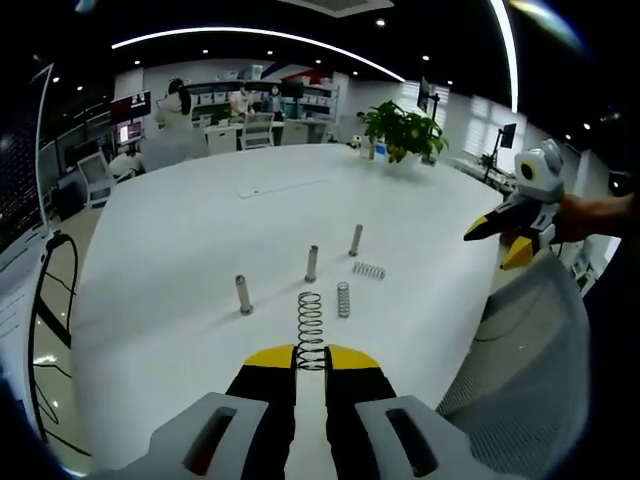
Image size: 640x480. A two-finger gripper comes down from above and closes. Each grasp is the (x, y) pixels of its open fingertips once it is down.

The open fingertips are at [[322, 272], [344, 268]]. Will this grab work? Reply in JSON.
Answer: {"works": false, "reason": "finger_hits_object"}

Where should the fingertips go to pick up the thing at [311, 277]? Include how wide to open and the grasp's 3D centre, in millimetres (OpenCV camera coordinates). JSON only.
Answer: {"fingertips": [[305, 257], [318, 274]], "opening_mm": 40, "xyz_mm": [-4, 23, 292]}

